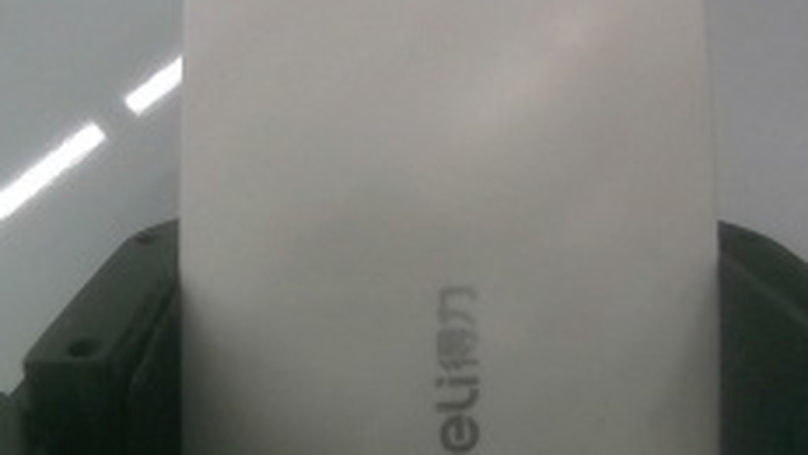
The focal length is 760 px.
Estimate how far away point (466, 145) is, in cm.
8.7
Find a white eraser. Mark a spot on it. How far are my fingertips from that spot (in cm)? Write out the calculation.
Where the fingertips would meet: pixel (432, 271), depth ≈ 11.4 cm
White eraser: pixel (449, 236), depth ≈ 8.7 cm
Ahead = object depth - fingertip depth = 8.7 - 11.4 = -2.7 cm
Right of the fingertips ≈ 0.0 cm
Down from the fingertips ≈ -0.6 cm
Straight-line distance = sqrt(ahead^2 + right^2 + down^2) = sqrt((-2.7)^2 + 0.0^2 + (-0.6)^2) = 2.8 cm
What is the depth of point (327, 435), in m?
0.086
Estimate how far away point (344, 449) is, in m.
0.086
